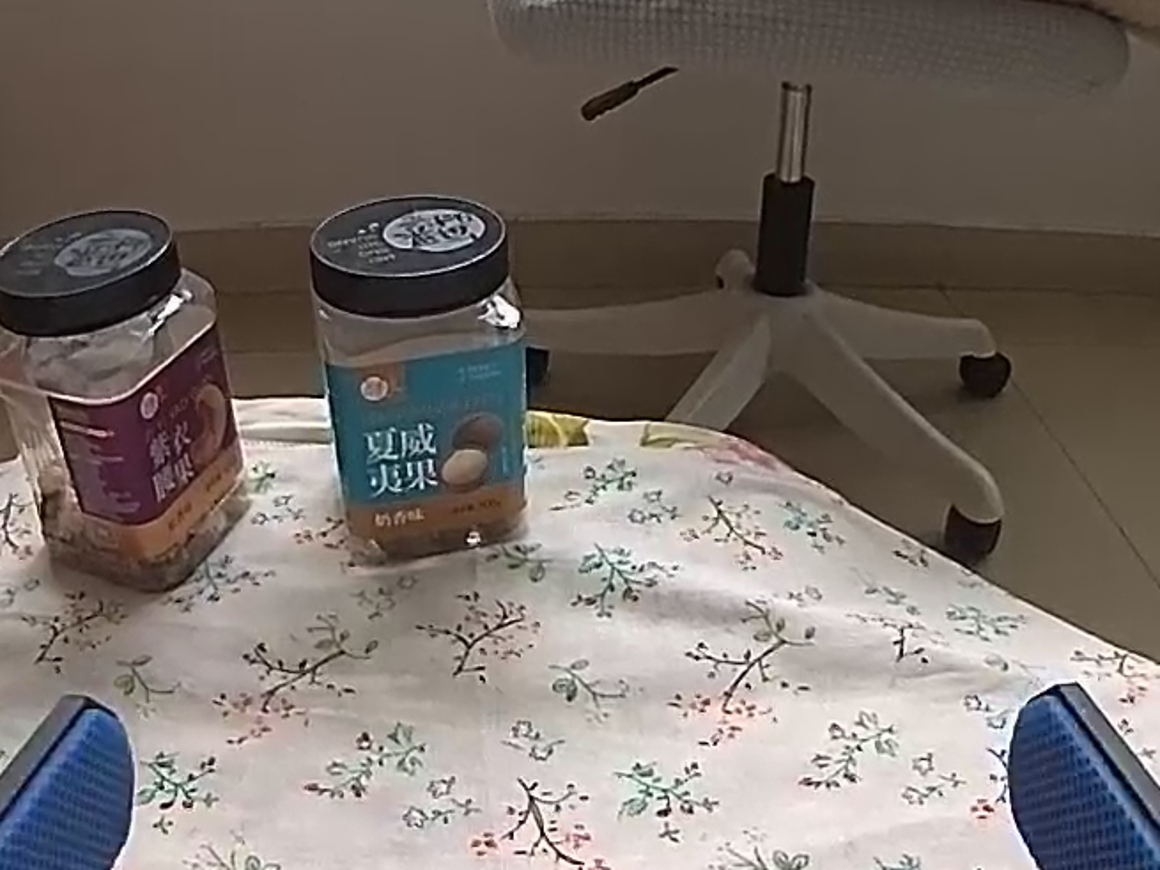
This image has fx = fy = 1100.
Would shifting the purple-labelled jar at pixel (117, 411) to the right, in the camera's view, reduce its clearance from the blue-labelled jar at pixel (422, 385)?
yes

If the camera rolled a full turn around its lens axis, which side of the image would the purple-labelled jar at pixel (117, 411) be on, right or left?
left

